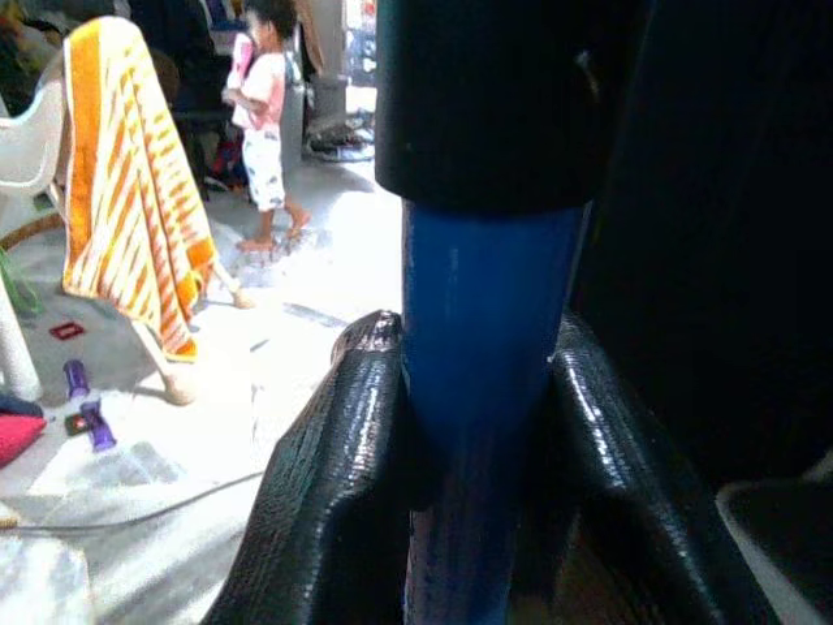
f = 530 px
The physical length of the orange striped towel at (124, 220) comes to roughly 0.66m.
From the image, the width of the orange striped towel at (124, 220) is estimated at 0.30m.
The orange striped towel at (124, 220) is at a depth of 1.21m.
